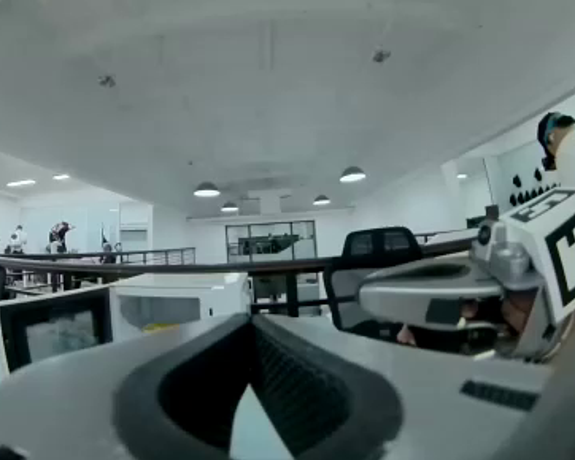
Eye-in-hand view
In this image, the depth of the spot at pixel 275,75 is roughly 3.0 meters.
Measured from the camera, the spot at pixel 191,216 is 7.0 meters away.
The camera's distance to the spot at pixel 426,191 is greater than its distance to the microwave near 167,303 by 3.7 meters.
